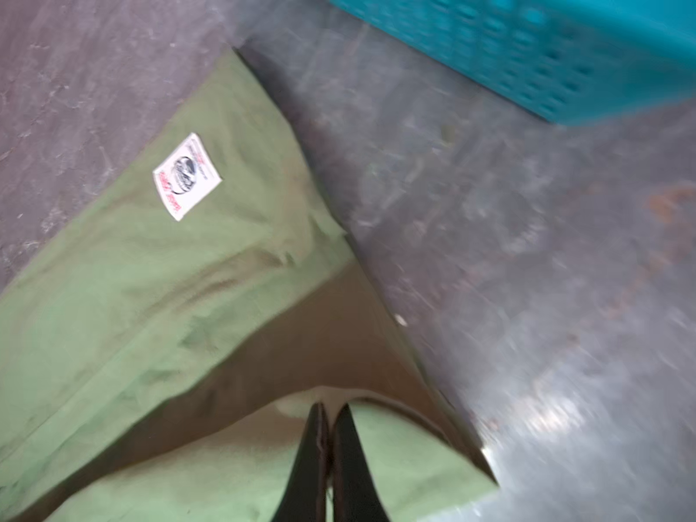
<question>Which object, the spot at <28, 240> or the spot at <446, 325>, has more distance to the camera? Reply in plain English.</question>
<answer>The spot at <28, 240>, I'd say.</answer>
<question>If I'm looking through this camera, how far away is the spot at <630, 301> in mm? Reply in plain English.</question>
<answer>Looks like 147 mm.</answer>
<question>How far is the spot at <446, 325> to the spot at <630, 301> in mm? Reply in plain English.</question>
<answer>They're about 81 mm apart.</answer>
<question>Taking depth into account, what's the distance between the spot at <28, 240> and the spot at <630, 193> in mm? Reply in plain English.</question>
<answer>417 mm</answer>
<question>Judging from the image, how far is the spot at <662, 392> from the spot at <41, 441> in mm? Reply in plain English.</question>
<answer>Around 382 mm, point to point.</answer>
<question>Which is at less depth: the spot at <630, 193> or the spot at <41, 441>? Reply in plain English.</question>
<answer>the spot at <630, 193></answer>
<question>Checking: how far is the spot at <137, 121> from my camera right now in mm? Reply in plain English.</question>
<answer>Maybe 209 mm.</answer>
